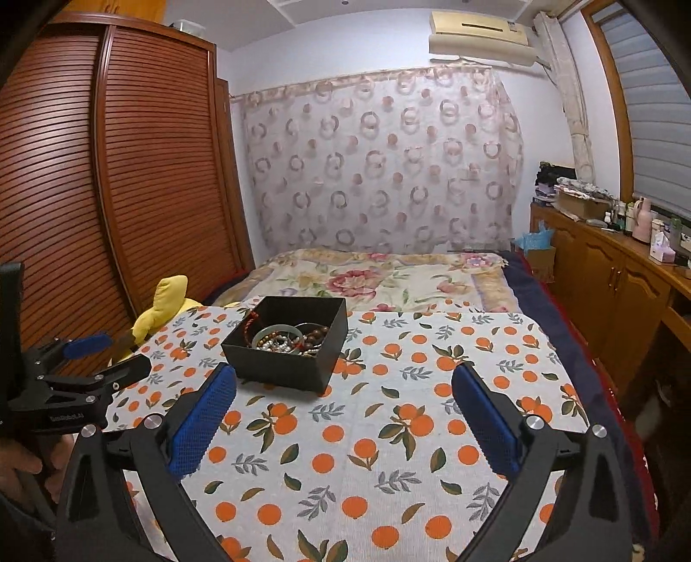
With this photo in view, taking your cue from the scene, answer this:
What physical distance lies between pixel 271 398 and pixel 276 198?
7.136 ft

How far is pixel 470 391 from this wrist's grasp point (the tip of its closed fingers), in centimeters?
6.2

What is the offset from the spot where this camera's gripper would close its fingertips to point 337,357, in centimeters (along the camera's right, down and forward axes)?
(-1.0, 4.9, 21.1)

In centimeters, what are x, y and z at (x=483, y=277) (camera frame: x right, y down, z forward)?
(64.8, -6.7, 111.4)

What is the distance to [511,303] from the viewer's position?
0.87 metres

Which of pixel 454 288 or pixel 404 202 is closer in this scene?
pixel 454 288

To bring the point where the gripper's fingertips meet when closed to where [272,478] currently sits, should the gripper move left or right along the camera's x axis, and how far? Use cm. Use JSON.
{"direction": "left", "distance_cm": 6.7}

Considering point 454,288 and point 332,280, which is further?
point 332,280

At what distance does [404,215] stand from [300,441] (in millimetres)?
2026

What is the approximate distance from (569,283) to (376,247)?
5.039 ft

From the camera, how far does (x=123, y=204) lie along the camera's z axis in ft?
2.17

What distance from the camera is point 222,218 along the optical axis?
1.26m

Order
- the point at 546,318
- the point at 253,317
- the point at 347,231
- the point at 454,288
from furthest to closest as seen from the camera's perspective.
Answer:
the point at 347,231
the point at 454,288
the point at 546,318
the point at 253,317

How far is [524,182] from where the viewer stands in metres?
1.66

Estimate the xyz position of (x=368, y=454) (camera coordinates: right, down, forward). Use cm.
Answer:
(2.2, 14.9, 21.2)

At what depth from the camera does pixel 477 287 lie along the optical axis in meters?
1.04

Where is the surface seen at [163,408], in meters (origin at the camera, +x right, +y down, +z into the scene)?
(-0.237, 0.153, 0.266)

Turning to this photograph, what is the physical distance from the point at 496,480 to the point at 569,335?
0.79 metres

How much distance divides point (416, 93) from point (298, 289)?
1.73m

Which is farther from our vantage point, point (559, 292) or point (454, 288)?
point (559, 292)

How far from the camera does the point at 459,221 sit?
1.94 metres

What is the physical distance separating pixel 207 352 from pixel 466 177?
2.06m

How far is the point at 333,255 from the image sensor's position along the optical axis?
1535 millimetres

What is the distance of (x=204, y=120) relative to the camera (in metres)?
1.00

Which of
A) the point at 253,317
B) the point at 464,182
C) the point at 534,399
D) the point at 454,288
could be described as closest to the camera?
the point at 534,399

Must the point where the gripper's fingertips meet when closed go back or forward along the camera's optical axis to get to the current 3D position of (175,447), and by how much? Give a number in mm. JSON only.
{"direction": "back", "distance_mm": 72}

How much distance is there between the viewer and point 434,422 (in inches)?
9.18
